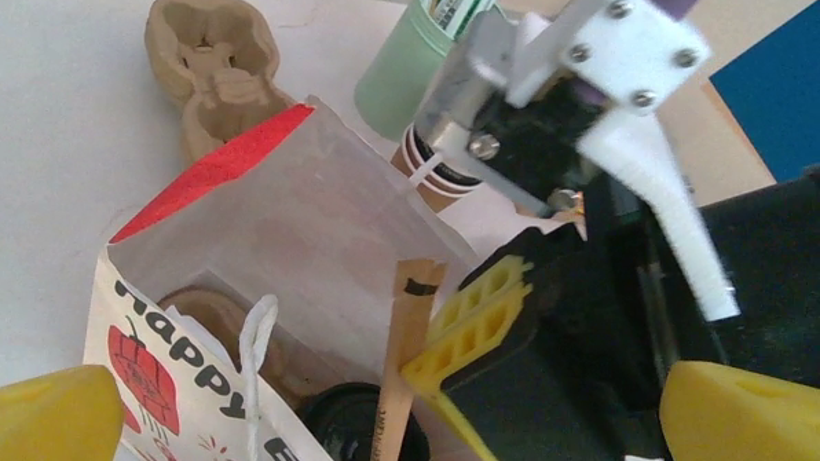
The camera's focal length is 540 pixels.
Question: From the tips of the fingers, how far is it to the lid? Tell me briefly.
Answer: roughly 24.0 centimeters

